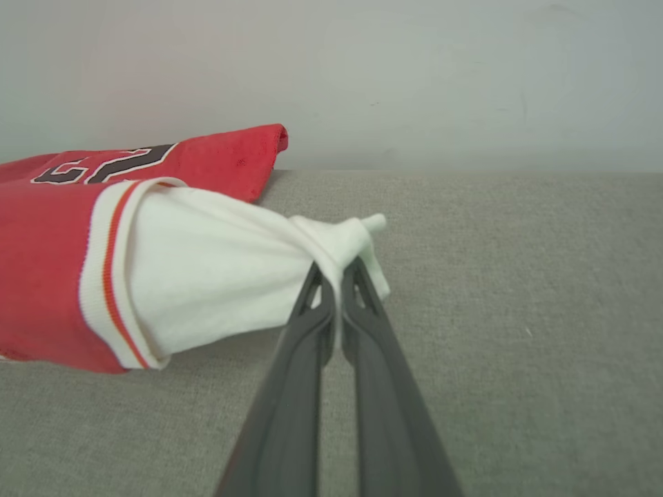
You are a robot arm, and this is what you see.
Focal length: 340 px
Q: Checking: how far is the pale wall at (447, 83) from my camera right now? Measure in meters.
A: 0.352 meters
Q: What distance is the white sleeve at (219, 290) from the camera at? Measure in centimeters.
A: 11.7 centimeters
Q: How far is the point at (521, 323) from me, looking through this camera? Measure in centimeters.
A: 18.4 centimeters
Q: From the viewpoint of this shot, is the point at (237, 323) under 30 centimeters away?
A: yes
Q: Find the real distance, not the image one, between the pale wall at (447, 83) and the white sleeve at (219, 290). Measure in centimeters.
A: 34.3 centimeters
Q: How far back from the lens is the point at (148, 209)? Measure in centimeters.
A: 12.2 centimeters
